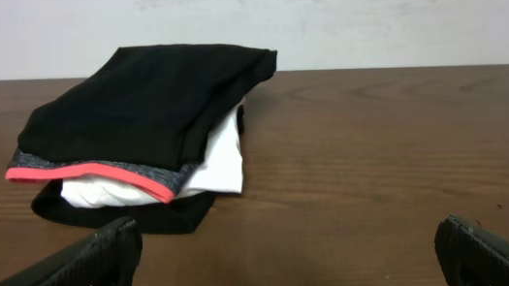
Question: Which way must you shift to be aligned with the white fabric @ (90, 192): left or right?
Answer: Left.

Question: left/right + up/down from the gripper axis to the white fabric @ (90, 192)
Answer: Left: 18.2 centimetres; down: 11.1 centimetres.

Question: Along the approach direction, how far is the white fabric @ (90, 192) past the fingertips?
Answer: 15.7 centimetres.

